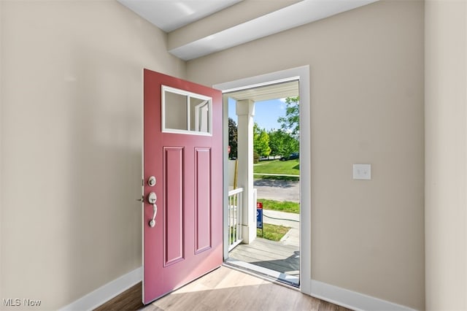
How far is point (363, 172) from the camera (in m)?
1.711
